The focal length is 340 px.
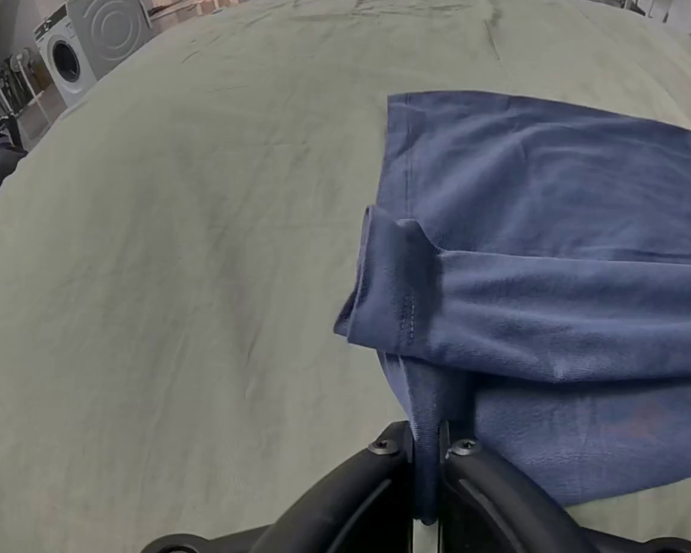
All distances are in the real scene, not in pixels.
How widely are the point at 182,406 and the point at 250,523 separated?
0.214 feet

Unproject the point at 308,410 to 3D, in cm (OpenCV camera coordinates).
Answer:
(-1.8, 5.8, 14.3)

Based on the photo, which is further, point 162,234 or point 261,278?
point 162,234

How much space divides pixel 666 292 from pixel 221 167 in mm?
301

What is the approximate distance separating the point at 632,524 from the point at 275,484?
15.3 cm

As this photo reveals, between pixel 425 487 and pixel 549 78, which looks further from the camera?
pixel 549 78

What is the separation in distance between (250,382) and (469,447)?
10.8cm

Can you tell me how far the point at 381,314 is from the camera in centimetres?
12.9

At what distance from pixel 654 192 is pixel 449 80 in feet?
0.670

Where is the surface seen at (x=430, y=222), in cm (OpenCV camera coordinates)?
(4.5, -2.9, 17.7)

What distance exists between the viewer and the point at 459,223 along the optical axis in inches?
6.87

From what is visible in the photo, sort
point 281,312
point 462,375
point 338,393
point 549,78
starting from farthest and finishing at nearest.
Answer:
point 549,78
point 281,312
point 338,393
point 462,375

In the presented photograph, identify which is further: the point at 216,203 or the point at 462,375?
the point at 216,203

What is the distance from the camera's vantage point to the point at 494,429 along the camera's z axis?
11.1 centimetres

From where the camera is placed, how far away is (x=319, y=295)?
17.3cm

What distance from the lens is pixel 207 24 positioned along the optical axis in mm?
646

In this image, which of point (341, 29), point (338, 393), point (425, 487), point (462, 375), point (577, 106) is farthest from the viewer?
point (341, 29)

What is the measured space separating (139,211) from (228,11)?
31.76 inches

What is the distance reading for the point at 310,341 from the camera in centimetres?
16.0

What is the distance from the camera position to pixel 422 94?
0.853 ft

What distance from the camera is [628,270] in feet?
0.396

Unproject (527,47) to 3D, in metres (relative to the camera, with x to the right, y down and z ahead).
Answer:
(0.204, -0.284, 0.311)

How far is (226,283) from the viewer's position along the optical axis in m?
0.189
